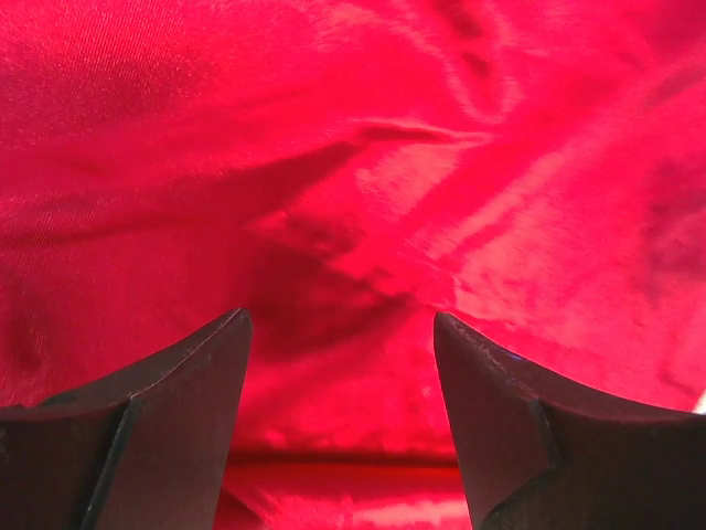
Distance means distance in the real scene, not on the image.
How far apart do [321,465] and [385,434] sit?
1.25 inches

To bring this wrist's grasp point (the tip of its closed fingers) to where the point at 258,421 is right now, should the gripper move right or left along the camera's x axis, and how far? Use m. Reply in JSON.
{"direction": "left", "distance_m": 0.033}

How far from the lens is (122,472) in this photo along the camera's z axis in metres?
0.066

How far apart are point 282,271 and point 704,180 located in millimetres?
201

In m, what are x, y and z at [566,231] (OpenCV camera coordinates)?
(0.096, -0.016, 0.186)

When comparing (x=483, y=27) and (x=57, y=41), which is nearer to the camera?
(x=57, y=41)

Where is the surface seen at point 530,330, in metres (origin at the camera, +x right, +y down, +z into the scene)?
(0.087, 0.029, 0.202)

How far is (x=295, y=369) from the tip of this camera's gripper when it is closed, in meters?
0.033

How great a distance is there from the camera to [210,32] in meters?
0.117

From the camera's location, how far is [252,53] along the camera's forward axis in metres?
0.122

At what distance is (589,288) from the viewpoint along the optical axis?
0.670ft

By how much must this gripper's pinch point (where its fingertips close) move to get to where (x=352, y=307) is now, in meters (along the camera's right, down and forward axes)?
(0.004, -0.003, 0.017)

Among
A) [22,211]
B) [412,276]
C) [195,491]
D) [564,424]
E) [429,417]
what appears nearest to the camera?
[564,424]

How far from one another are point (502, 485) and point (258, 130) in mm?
112

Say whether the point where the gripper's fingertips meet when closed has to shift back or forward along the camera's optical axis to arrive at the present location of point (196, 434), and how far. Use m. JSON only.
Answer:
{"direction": "back", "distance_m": 0.051}

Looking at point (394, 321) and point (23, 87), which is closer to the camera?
point (23, 87)

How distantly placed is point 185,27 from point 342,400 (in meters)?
0.144

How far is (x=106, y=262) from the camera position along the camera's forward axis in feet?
0.430

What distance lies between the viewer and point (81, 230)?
0.125 m

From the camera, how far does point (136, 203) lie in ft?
0.418

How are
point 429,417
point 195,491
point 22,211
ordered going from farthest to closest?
point 429,417 > point 22,211 > point 195,491

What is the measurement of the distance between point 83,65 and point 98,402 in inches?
3.49

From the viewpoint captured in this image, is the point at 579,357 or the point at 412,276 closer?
the point at 412,276

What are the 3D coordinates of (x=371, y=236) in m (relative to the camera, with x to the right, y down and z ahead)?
(0.010, -0.012, 0.157)

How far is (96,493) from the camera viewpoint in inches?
2.45

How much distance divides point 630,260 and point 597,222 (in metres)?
0.034

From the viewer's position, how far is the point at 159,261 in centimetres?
13.6
